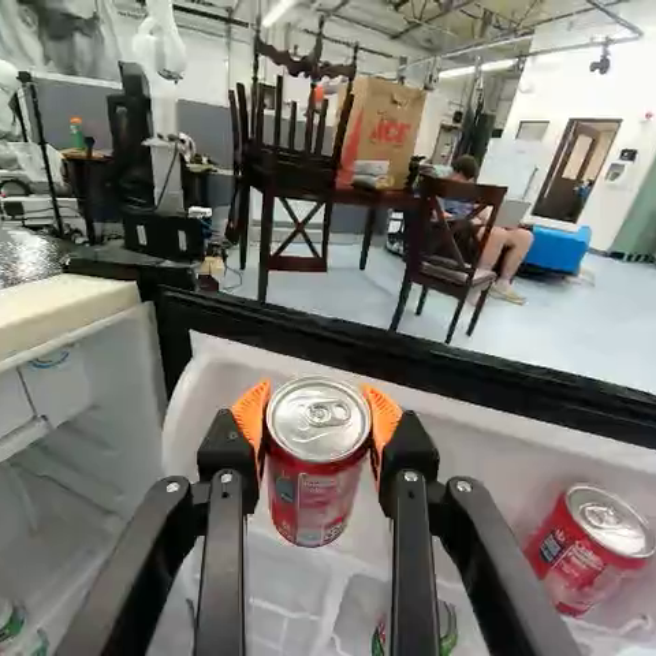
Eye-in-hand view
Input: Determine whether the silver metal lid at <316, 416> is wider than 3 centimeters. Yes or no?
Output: Yes
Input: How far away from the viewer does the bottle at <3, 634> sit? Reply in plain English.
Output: The bottle at <3, 634> lies at roughly 38.7 centimeters from the camera.
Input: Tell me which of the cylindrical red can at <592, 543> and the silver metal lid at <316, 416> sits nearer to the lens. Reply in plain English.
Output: Weighing the cylindrical red can at <592, 543> against the silver metal lid at <316, 416> for camera distance, the nearer is the silver metal lid.
